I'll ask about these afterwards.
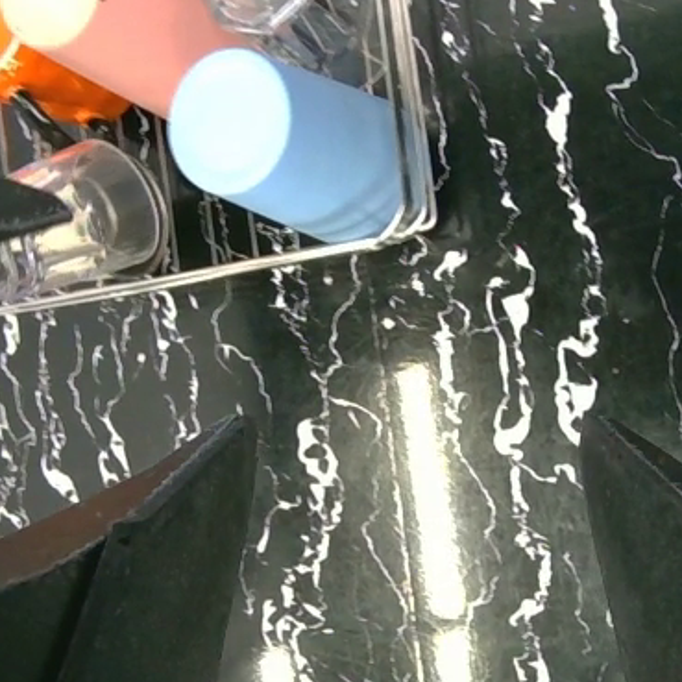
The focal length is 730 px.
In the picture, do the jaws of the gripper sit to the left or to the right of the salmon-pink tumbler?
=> right
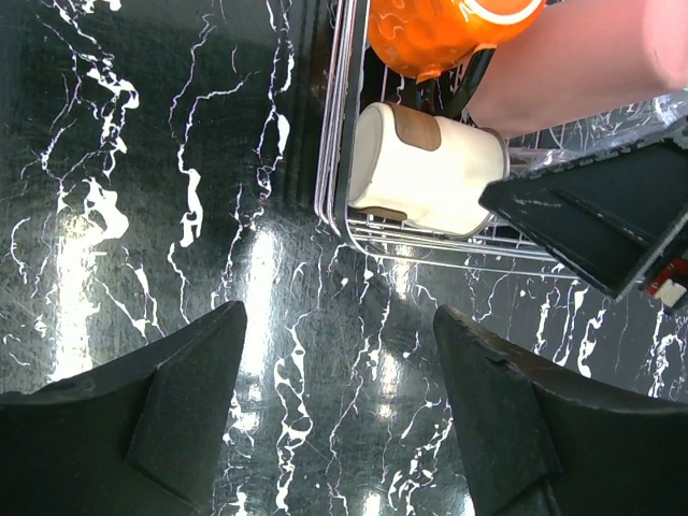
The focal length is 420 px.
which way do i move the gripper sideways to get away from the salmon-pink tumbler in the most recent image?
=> left
